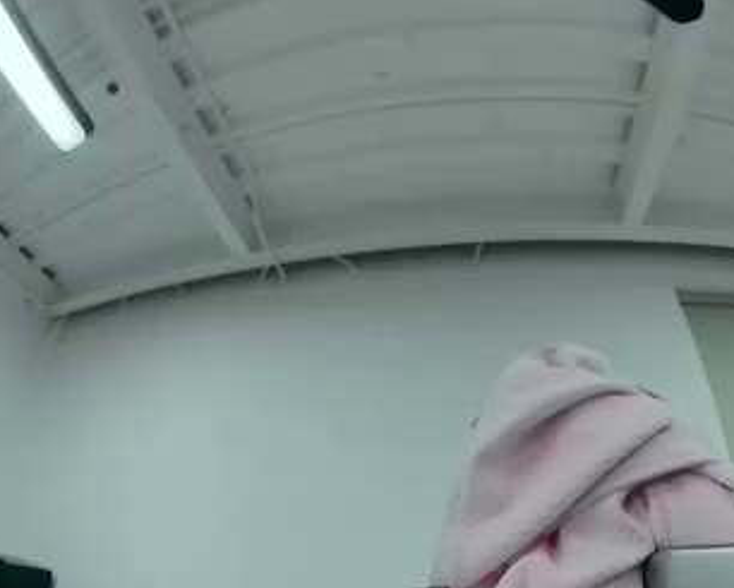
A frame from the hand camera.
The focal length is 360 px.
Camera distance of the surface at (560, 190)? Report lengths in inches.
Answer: 65.8 inches
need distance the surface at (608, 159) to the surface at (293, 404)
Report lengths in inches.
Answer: 71.4 inches
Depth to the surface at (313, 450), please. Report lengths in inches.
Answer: 54.5 inches
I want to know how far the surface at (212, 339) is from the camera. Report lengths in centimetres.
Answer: 198.5 centimetres
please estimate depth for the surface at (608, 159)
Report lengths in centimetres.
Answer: 149.2 centimetres
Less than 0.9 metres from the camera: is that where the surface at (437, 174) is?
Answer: no
